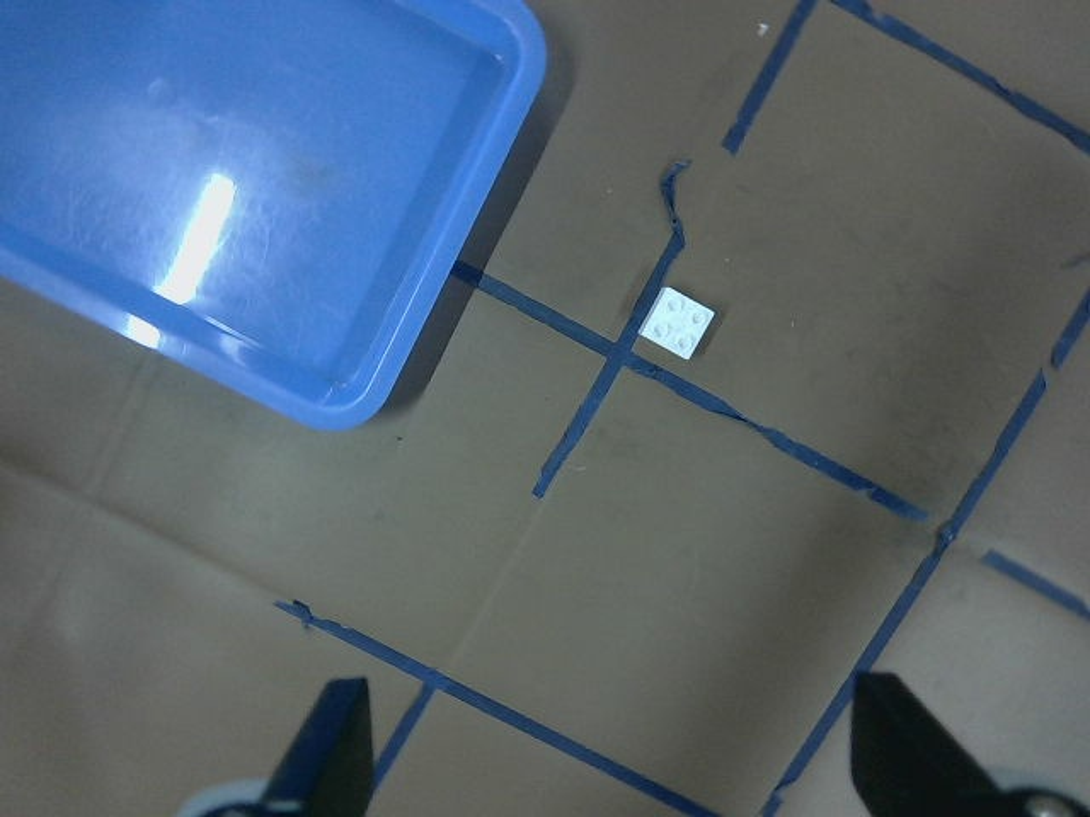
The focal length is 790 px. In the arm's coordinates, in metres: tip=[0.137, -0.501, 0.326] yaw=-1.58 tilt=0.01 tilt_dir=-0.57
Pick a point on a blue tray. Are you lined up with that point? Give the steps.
Blue tray: at (247, 182)
Where the gripper would land: (568, 455)
Gap right in the image ≈ -0.187 m
Gap up in the image ≈ 0.168 m
Image right, in the arm's axes = (cos(yaw), sin(yaw)) = (cos(-1.58), sin(-1.58)) = (-0.009, -1.000)
Image up, in the arm's axes = (-sin(yaw), cos(yaw)) = (1.000, -0.009)
Move = gap right · image right + gap up · image up = -0.187 · (-0.009, -1.000) + 0.168 · (1.000, -0.009) = (0.170, 0.185) m
New position = tip + move = (0.137, -0.501) + (0.170, 0.185) = (0.307, -0.316) m
Distance to move = √(0.170² + 0.185²) = 0.251 m
Lined up (within 0.02 m)? 0.251 ≥ 0.02, so no
